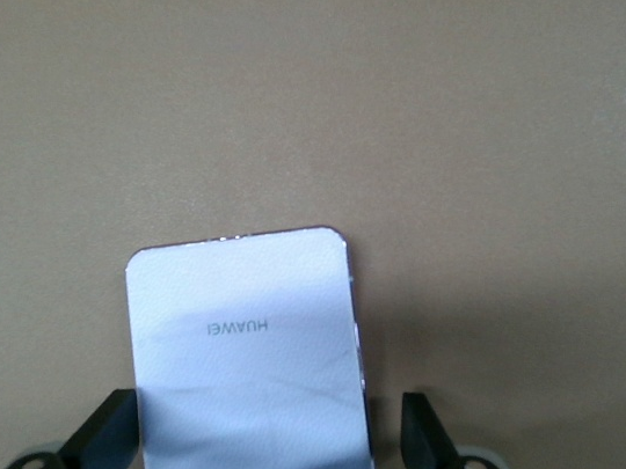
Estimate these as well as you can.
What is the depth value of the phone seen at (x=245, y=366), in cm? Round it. 14 cm
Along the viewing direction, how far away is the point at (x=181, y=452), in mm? 140 mm
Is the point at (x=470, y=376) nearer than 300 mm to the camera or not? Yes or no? yes
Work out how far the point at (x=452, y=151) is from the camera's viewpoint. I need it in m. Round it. 0.16 m
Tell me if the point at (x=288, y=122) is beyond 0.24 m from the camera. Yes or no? no
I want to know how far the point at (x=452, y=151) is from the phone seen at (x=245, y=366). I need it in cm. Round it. 10 cm
